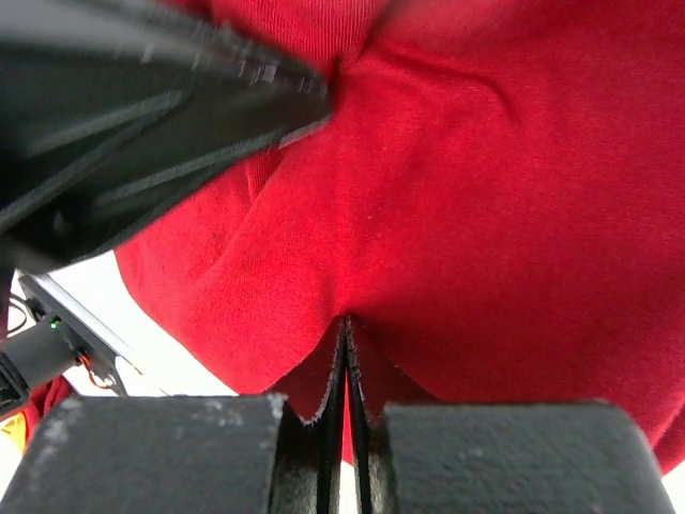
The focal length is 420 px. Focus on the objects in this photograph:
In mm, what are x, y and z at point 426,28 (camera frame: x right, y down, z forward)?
(19, -59, 104)

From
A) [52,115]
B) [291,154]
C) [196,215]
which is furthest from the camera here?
[196,215]

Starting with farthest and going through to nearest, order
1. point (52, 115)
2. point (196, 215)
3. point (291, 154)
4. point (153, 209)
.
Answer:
point (196, 215), point (291, 154), point (153, 209), point (52, 115)

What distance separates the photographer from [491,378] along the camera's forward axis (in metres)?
0.130

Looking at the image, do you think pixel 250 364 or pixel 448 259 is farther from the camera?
pixel 250 364

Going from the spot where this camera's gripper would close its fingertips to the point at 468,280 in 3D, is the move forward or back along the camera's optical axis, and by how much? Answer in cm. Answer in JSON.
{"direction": "back", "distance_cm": 2.6}

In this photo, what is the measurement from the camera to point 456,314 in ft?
0.421

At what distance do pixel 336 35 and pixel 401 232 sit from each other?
0.191ft

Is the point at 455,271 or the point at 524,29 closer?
the point at 524,29

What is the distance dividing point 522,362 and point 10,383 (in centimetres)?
50.0

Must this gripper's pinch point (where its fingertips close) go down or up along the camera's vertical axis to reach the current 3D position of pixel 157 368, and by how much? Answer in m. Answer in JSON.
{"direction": "down", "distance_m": 0.077}

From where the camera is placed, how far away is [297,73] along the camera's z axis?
101 mm

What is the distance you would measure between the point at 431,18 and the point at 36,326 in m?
0.519

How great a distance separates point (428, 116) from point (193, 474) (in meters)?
0.105

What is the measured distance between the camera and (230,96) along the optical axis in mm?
95

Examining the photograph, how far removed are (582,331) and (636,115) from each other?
0.181ft

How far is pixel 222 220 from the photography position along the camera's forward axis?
6.68 inches

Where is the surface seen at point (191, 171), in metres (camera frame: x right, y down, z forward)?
(-0.042, -0.024, 0.110)

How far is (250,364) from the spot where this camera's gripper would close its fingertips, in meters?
0.057

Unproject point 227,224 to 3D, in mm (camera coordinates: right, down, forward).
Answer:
(-50, -16, 169)

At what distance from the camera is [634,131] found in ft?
0.304

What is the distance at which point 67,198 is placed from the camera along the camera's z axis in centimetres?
10.4

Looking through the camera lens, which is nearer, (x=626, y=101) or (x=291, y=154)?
(x=626, y=101)

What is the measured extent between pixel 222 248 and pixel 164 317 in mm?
64

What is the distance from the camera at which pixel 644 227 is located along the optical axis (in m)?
0.099

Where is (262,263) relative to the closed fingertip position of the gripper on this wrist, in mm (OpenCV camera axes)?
(-31, -18, 6)

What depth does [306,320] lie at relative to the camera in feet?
0.505
